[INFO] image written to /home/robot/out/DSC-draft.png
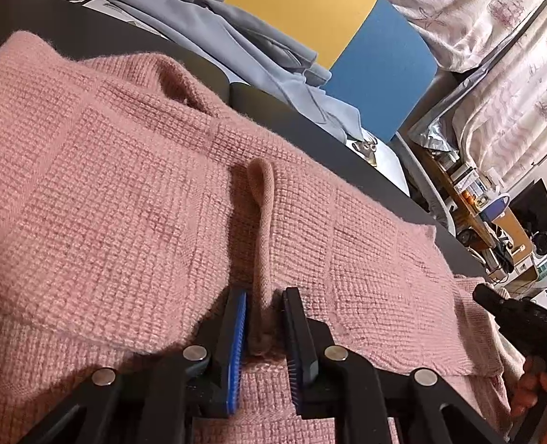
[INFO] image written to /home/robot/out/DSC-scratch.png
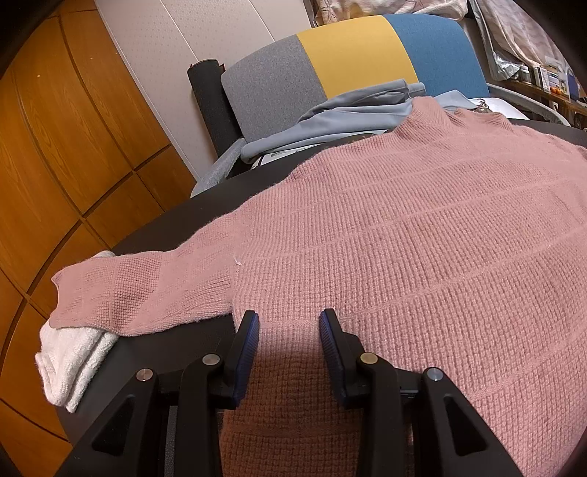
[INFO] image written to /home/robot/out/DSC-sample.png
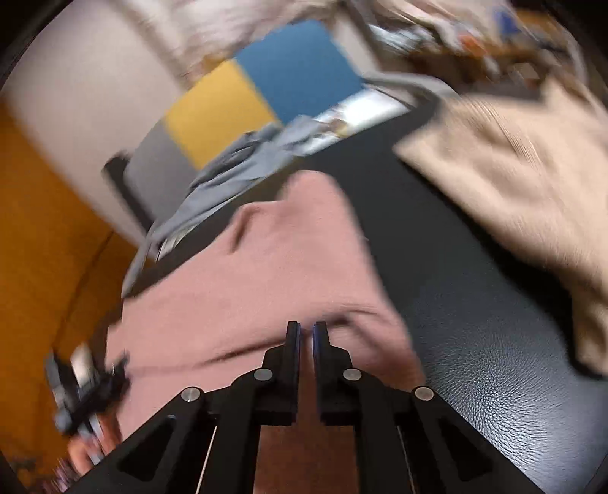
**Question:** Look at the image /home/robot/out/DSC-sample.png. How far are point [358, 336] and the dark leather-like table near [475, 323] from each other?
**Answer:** ~7.5 cm

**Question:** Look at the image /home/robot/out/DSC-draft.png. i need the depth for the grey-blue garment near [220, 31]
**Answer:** ~54.7 cm

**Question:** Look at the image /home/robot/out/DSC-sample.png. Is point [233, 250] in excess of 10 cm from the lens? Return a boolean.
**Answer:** true

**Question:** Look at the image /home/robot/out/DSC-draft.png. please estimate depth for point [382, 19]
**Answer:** ~74.4 cm

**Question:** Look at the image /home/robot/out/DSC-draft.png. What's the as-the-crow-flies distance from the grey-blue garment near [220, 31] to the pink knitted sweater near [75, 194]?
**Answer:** ~61.0 cm

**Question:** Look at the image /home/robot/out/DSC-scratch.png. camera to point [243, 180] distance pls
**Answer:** ~37.9 cm

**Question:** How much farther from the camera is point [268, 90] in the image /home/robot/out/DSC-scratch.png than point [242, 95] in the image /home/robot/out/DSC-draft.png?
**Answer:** 40.7 cm

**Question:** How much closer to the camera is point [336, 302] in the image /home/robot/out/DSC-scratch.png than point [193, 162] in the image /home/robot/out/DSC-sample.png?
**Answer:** 70.1 cm

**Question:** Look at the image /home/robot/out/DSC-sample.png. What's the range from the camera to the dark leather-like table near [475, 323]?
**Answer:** ~11.0 cm

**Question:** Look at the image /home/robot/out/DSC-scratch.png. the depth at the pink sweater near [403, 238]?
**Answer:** ~13.3 cm

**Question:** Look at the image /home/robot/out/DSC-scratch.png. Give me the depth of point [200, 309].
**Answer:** ~17.5 cm

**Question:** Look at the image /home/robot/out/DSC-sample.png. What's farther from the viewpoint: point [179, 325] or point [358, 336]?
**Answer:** point [179, 325]

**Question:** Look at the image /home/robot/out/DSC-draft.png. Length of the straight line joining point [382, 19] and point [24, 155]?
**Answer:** ~101.4 cm

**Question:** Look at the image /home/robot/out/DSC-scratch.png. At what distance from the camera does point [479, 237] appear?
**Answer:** ~10.7 cm

